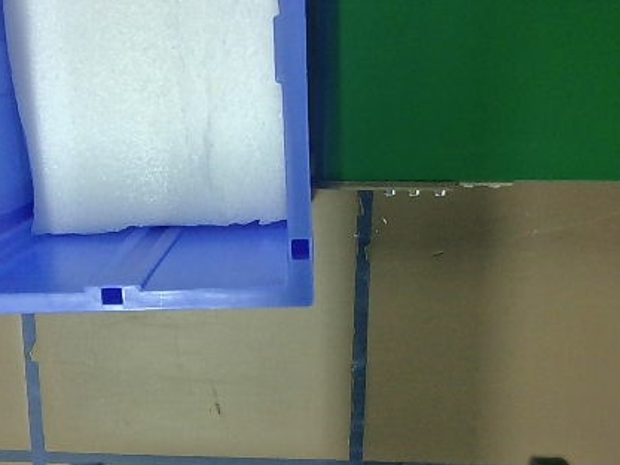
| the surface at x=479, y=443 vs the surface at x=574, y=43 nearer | surface at x=574, y=43 |
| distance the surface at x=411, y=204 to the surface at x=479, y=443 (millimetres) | 185 |
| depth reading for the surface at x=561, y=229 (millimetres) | 475 |
